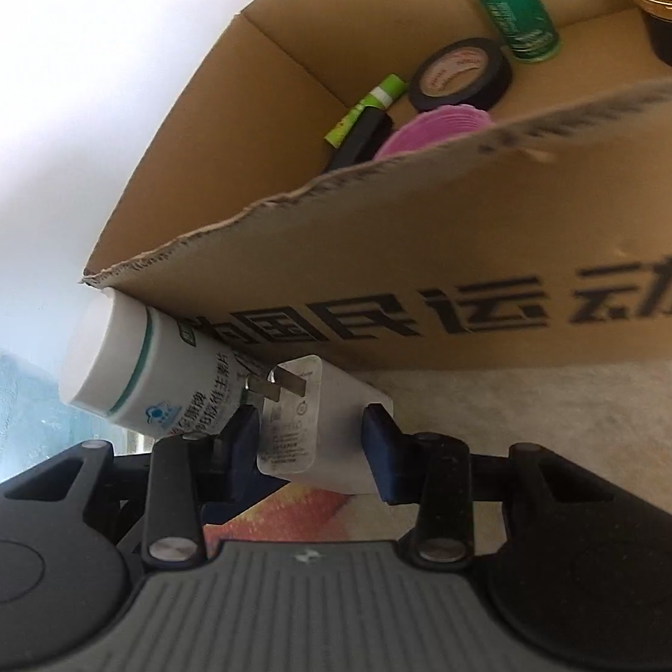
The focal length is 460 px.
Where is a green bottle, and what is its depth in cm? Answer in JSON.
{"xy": [516, 16], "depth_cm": 18.6}
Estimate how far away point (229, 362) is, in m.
0.191
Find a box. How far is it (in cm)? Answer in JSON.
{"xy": [423, 240], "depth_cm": 9.1}
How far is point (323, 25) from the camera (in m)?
0.259
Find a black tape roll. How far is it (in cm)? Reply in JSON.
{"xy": [459, 72], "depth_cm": 23.2}
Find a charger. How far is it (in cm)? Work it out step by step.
Position in the image: (301, 425)
Endpoints: (312, 486), (335, 366)
Apparent size = sqrt((335 - 312)^2 + (486 - 366)^2) = 122 px
True size ≈ 3.8 cm
Depth = focal length * true size / apparent size = 460 * 3.8 / 122 = 14.3 cm
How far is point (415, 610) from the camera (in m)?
0.045
